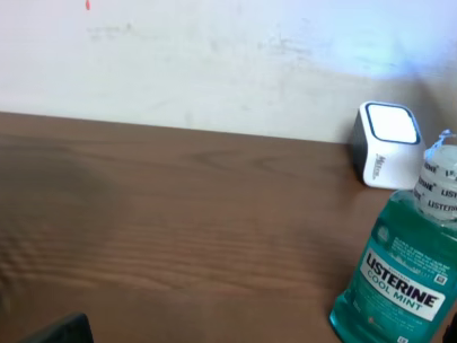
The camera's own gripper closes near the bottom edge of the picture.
What forward advance puts the fingertips level with the Listerine mouthwash bottle at pixel x=422, y=257?
4.4 inches
